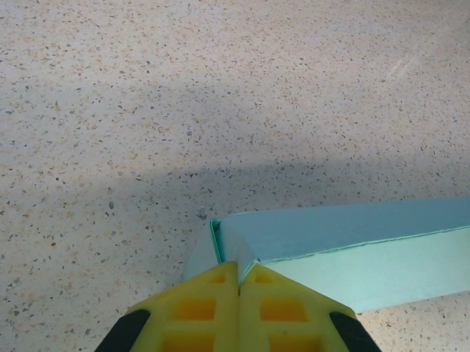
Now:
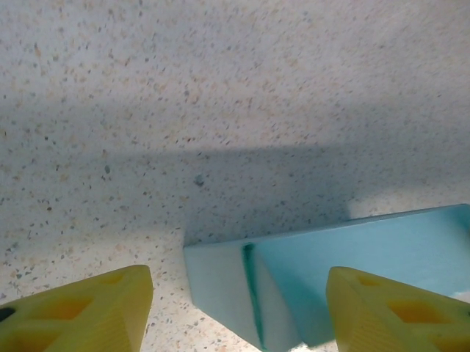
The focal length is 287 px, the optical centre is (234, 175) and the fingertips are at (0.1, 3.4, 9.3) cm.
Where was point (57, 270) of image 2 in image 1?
[54, 307]
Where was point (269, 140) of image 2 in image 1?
[274, 172]
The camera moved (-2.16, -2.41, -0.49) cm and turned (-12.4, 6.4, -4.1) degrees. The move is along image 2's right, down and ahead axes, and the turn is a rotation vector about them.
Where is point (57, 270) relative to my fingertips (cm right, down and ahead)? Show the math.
Same point in image 1: (54, 307)
Lens distortion: small
Without the rotation = (54, 307) rotated by (12.4, -6.4, 4.1) degrees = (14, 231)
Parallax in x = 14 - 57 = -43 px
Pixels from centre = 14 - 234 = -220 px
Depth = (focal length × move right - pixels from centre × move ahead) / parallax = (287 × (-2.16) - (-220) × (-0.49)) / (-43) = (-619.92 - 107.8) / (-43) = -727.72 / (-43) = 16.9 cm
Right of the camera ≈ -10.6 cm
Down from the camera ≈ 5.7 cm
From the fingertips = (right, down, depth) - fingertips = (-10.6, 5.7, 16.9) - (0.1, 3.4, 9.3) = (-10.7, 2.3, 7.6) cm
Between the fingers? no
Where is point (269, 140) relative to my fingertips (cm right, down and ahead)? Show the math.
Same point in image 1: (274, 172)
Lens distortion: small
Without the rotation = (274, 172) rotated by (12.4, -6.4, 4.1) degrees = (245, 111)
Parallax in y = 111 - 140 = -29 px
Pixels from centre = 111 - 175 = -64 px
Depth = (focal length × move down - pixels from centre × move ahead) / parallax = (287 × (-2.41) - (-64) × (-0.49)) / (-29) = (-691.67 - 31.36) / (-29) = -723.03 / (-29) = 24.9 cm
Right of the camera = (x - centre x) × depth / focal length = (269 - 234) × 24.9 / 287 = 3.0 cm
Down from the camera = (y - centre y) × depth / focal length = (140 - 175) × 24.9 / 287 = -3.0 cm
From the fingertips = (right, down, depth) - fingertips = (3.0, -3.0, 24.9) - (0.1, 3.4, 9.3) = (2.9, -6.4, 15.6) cm
Between the fingers? no
